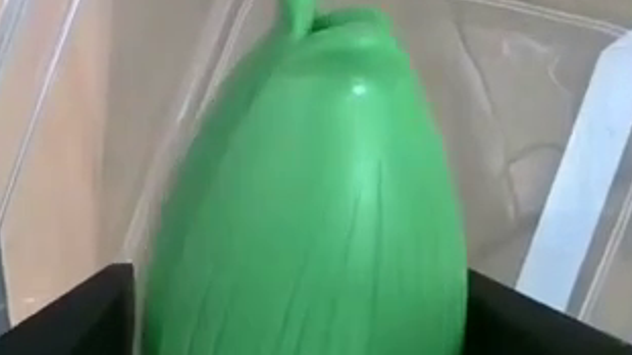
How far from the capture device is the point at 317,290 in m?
0.078

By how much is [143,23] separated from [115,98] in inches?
0.89

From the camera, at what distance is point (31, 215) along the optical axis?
0.571 feet

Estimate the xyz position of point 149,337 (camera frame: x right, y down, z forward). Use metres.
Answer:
(-0.023, 0.022, 0.088)

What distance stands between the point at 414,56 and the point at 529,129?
0.117ft

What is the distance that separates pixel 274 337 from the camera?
0.079 meters

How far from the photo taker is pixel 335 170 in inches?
3.00

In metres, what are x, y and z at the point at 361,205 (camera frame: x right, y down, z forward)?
(0.005, 0.003, 0.077)

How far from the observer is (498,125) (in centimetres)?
17.8

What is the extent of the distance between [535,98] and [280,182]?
4.61 inches

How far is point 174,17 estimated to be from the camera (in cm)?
18.7

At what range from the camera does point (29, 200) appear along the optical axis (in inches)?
6.71

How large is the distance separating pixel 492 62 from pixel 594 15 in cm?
2.6

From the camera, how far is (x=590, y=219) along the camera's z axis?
0.553ft

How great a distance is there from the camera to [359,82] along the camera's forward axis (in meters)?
0.077

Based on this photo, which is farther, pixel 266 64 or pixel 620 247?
pixel 620 247

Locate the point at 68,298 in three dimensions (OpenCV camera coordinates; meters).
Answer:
(-0.034, 0.017, 0.087)

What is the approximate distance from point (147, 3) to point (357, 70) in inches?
4.68

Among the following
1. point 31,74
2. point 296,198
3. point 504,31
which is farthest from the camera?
point 504,31

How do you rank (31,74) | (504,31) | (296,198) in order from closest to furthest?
1. (296,198)
2. (31,74)
3. (504,31)

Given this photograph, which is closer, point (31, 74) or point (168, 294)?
point (168, 294)

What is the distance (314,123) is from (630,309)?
0.389 ft

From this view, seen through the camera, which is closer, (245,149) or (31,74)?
(245,149)
